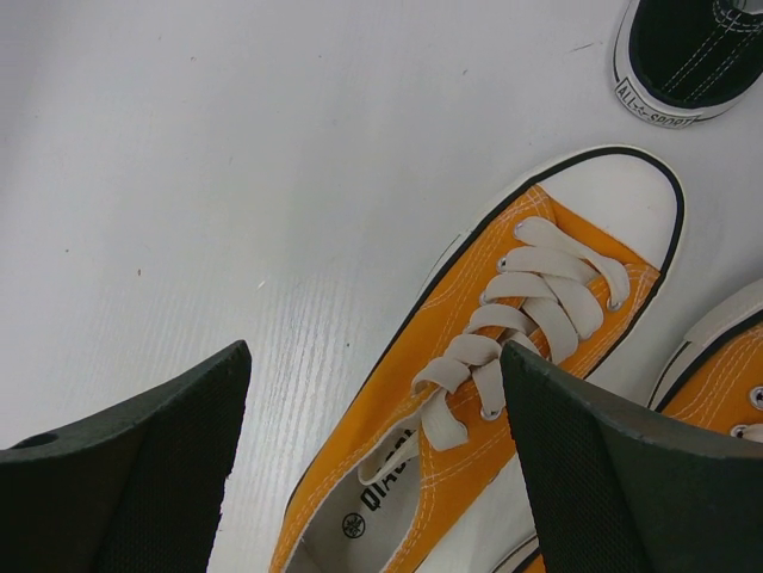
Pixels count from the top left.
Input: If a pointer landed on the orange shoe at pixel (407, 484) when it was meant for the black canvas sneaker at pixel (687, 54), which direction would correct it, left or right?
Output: Right
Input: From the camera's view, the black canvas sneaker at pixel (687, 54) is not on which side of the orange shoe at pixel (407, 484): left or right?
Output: Left
